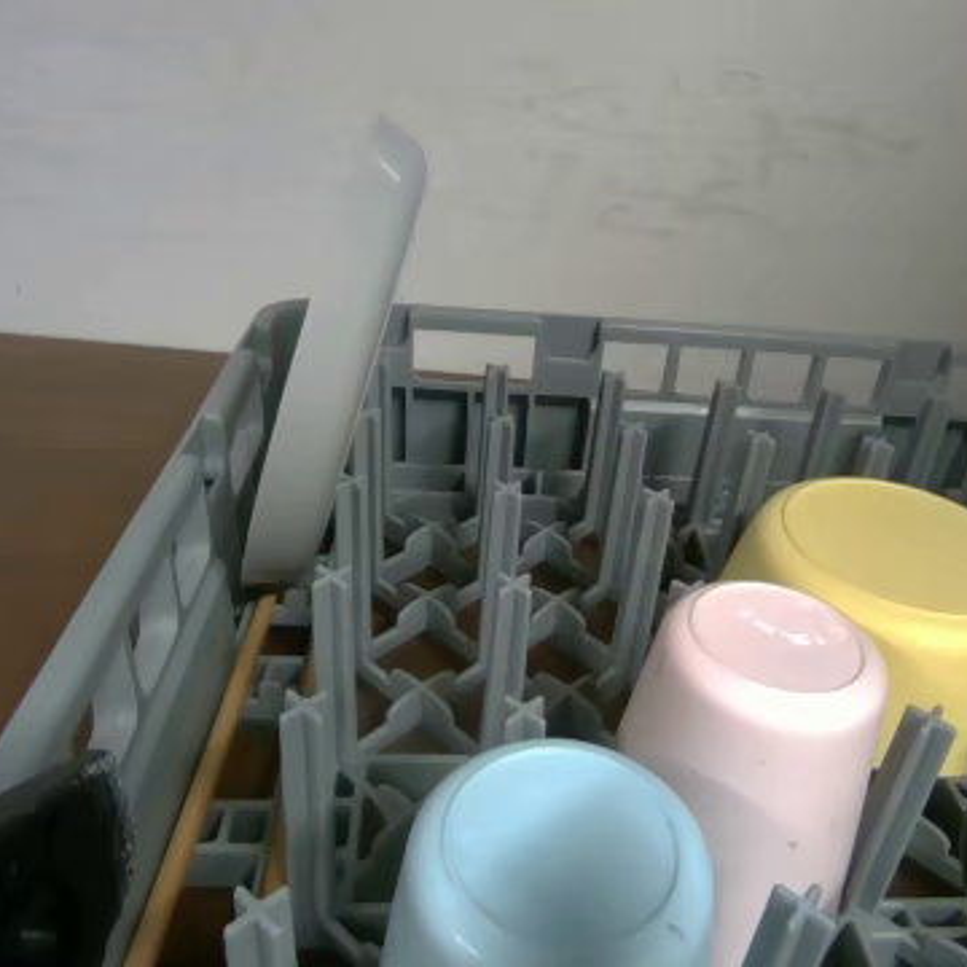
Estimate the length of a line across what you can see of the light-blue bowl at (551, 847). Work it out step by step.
True size ≈ 5.7 cm
Edge pixels: (404, 852), (707, 852)
Size in pixels = 707 - 404 = 303 px
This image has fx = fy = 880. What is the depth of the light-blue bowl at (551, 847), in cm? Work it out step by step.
Distance from the camera = focal length × true size / size in pixels = 880 × 5.7 / 303 = 16.6 cm
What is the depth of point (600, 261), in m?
0.597
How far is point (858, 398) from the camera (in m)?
0.471
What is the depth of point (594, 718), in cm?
31.0
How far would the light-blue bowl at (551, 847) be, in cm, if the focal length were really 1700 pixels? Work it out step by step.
Distance from the camera = focal length × true size / size in pixels = 1700 × 5.7 / 303 = 32.0 cm
